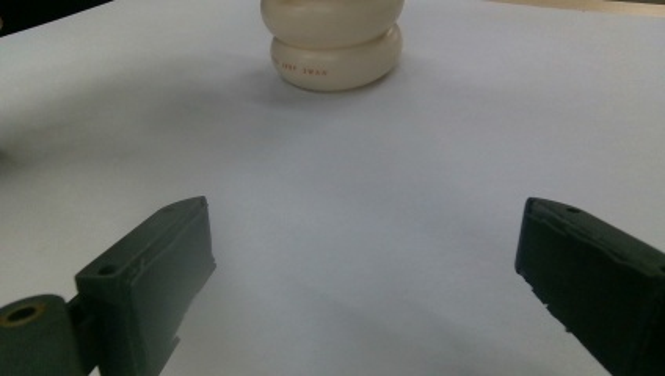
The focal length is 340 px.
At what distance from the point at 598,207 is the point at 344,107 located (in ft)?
0.509

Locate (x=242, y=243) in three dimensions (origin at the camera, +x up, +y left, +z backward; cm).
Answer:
(-2.7, 4.3, -16.2)

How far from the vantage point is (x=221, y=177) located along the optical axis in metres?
0.197

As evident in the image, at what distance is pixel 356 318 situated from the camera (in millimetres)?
131

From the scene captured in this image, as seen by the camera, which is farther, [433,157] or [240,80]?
[240,80]

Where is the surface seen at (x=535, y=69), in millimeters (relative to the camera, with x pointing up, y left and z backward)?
(86, -149, -248)

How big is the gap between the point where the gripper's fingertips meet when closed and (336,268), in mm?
46

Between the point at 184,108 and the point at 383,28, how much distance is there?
0.516ft

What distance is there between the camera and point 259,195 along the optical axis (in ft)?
0.605

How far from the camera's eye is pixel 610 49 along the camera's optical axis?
257 mm

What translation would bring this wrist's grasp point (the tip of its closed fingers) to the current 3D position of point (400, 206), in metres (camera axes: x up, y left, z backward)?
(-0.003, -0.025, -0.057)

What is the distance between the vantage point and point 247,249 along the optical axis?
16.0 centimetres

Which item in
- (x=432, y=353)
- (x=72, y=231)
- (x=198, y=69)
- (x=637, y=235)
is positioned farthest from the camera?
(x=198, y=69)

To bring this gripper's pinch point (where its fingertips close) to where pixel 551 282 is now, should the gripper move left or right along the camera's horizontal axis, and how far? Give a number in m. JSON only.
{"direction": "right", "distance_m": 0.043}

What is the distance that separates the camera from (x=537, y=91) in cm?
22.8

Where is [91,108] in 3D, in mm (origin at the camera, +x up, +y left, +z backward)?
(64, 194, -274)

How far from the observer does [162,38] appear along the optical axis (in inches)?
14.66

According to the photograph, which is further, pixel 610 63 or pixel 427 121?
pixel 610 63

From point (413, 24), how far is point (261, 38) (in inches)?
5.95

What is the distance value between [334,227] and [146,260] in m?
0.106

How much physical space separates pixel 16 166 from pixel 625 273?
1.026 ft

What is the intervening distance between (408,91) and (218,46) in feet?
0.677

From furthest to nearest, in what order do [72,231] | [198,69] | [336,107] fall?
[198,69] → [336,107] → [72,231]

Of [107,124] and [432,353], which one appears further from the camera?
[107,124]

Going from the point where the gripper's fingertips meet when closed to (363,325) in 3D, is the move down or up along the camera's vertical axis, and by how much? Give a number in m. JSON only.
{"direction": "down", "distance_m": 0.046}

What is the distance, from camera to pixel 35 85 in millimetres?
318

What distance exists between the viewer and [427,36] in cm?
30.5
